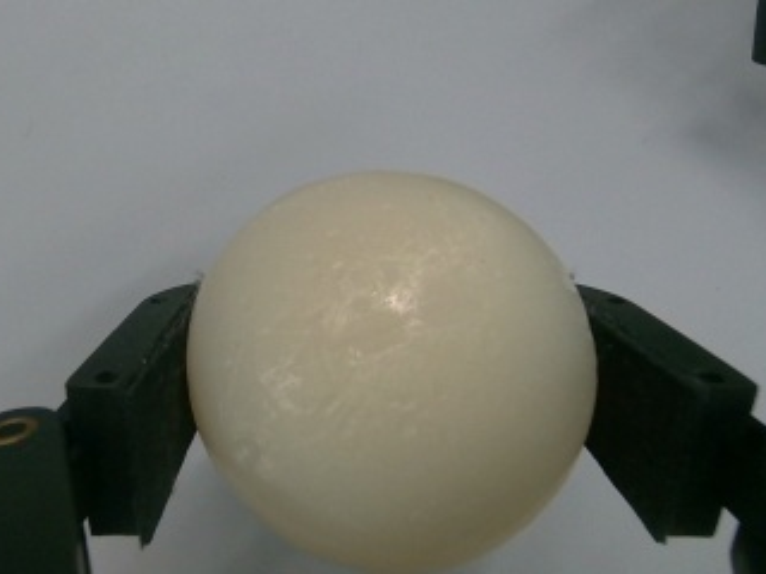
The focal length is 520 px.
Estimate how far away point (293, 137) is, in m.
0.201
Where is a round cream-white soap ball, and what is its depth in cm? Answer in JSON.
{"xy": [396, 381], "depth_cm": 6.9}
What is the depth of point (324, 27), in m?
0.236
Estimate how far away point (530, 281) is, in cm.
7.7
